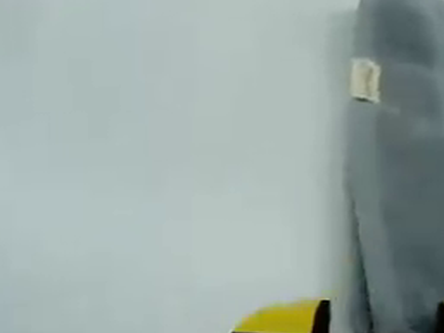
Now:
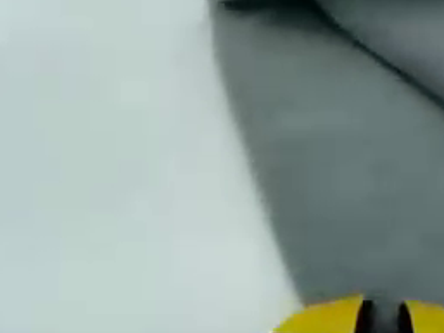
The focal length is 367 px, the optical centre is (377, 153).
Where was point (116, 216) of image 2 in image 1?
[260, 216]
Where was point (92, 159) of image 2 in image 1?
[238, 151]
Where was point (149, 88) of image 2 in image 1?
[300, 99]
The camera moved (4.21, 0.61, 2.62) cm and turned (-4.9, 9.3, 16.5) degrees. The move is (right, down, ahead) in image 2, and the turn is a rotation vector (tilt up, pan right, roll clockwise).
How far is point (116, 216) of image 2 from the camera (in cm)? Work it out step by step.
Same point in image 1: (260, 216)
Lens distortion: too large to triangulate
Estimated depth: about 12.7 cm
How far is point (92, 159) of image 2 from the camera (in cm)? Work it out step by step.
Same point in image 1: (238, 151)
Lens distortion: too large to triangulate
Estimated depth: about 14.3 cm
